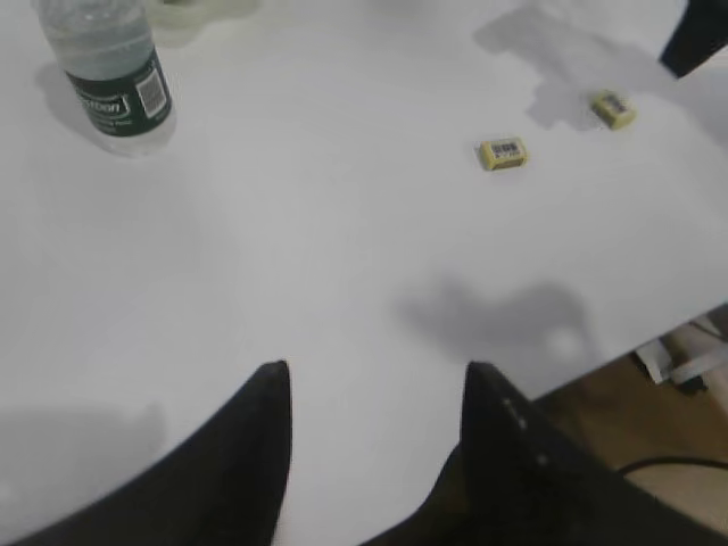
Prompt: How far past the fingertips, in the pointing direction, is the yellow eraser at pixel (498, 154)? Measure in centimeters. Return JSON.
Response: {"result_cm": 32.6}

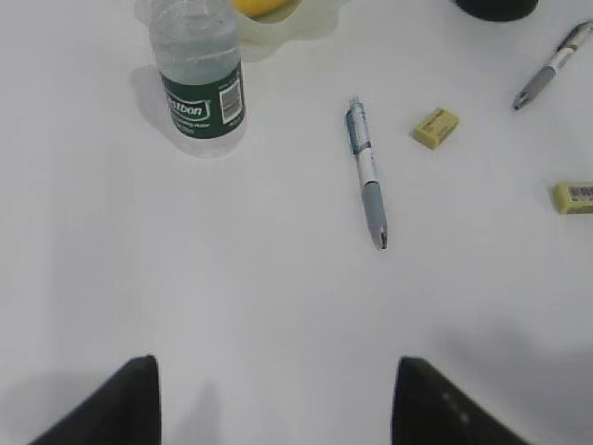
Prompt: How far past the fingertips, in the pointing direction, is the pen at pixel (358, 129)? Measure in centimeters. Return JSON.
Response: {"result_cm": 33.7}

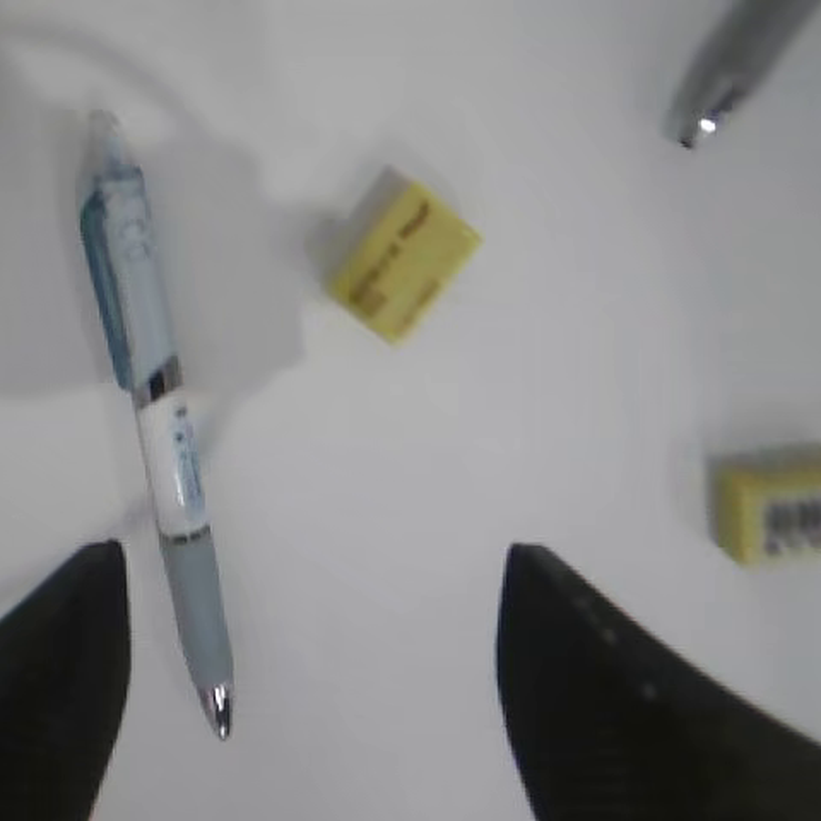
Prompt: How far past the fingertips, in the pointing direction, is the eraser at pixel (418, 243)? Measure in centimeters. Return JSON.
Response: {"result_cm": 7.9}

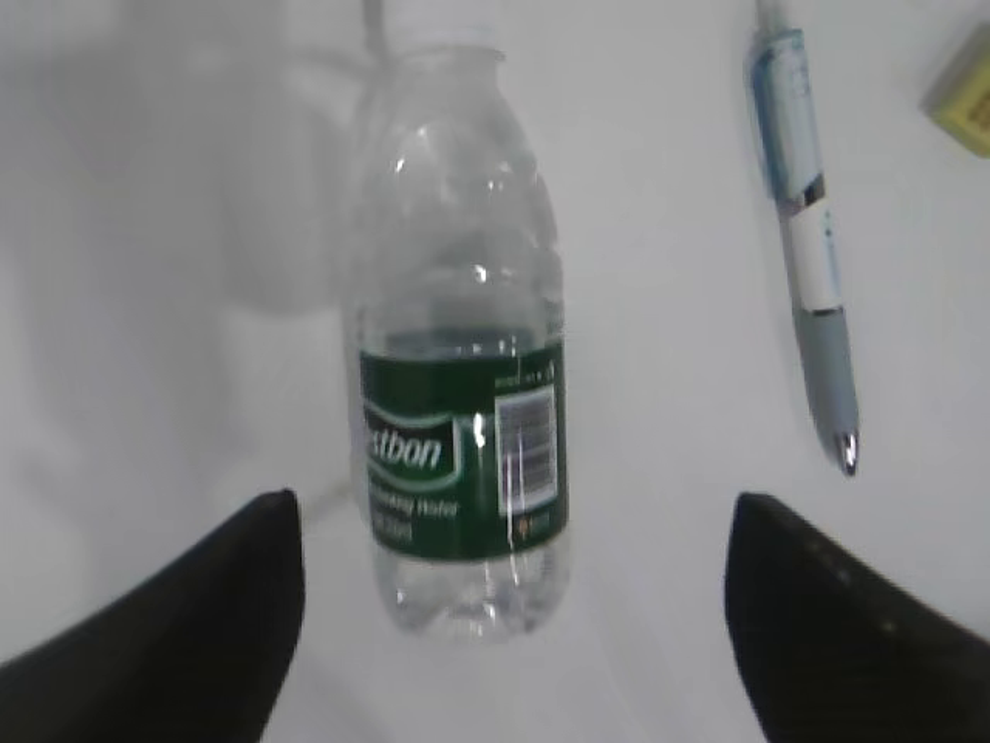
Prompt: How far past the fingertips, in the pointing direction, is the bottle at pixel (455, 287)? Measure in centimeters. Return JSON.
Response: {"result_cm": 8.6}

